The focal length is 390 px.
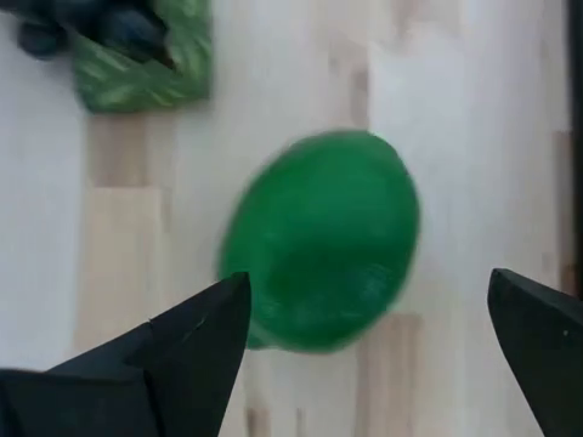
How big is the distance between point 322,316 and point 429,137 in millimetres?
101

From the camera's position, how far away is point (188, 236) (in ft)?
0.601

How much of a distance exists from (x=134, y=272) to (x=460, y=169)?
15.6 centimetres

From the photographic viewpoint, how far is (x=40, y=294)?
18.7 cm

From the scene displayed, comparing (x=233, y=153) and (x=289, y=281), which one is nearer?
(x=289, y=281)

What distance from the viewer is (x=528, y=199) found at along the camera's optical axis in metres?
0.171

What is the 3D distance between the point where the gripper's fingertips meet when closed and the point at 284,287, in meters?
0.030

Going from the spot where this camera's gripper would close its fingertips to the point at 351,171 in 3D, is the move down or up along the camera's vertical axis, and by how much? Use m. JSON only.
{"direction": "up", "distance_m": 0.034}

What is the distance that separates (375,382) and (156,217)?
124 mm

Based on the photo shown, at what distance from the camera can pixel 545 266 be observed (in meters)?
0.169

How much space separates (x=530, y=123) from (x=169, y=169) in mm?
169

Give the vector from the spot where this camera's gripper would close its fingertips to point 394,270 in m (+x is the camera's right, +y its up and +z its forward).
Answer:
(0.012, 0.002, 0.019)

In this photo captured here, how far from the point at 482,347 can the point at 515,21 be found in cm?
15.4

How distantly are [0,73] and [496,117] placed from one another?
0.230m

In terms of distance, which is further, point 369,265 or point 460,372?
point 460,372

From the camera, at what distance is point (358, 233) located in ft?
0.396

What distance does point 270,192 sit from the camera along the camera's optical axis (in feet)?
0.424

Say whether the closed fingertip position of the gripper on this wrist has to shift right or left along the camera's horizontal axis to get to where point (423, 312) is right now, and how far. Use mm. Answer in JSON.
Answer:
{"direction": "right", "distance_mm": 38}

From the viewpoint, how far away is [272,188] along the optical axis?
0.129 m

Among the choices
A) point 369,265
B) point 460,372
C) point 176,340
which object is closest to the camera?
point 176,340

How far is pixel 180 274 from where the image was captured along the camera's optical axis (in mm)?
183

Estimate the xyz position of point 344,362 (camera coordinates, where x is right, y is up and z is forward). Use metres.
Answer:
(0.024, -0.064, 0.174)

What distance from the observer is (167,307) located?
18.2 cm

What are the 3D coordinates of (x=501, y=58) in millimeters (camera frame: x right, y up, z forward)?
(99, 76, 176)

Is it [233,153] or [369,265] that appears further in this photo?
[233,153]

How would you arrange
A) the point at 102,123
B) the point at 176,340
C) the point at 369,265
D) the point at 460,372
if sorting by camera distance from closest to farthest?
1. the point at 176,340
2. the point at 369,265
3. the point at 460,372
4. the point at 102,123

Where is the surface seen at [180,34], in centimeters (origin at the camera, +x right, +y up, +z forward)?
(-4.3, 7.2, 16.0)
